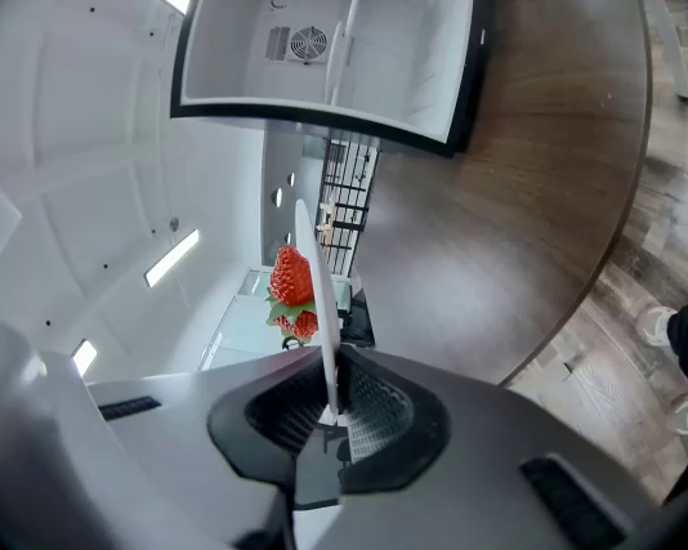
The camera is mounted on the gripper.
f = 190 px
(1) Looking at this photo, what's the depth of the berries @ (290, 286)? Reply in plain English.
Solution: In camera coordinates, the berries @ (290, 286) has a depth of 0.132 metres.
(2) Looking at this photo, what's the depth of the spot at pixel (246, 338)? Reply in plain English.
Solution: In camera coordinates, the spot at pixel (246, 338) has a depth of 2.845 metres.
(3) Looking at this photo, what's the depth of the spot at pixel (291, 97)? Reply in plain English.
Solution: In camera coordinates, the spot at pixel (291, 97) has a depth of 0.336 metres.
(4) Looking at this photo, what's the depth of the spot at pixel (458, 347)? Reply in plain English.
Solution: In camera coordinates, the spot at pixel (458, 347) has a depth of 0.265 metres.
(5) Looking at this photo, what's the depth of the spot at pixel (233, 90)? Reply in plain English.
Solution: In camera coordinates, the spot at pixel (233, 90) has a depth of 0.275 metres.
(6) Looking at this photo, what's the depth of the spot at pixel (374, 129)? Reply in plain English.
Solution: In camera coordinates, the spot at pixel (374, 129) has a depth of 0.239 metres.
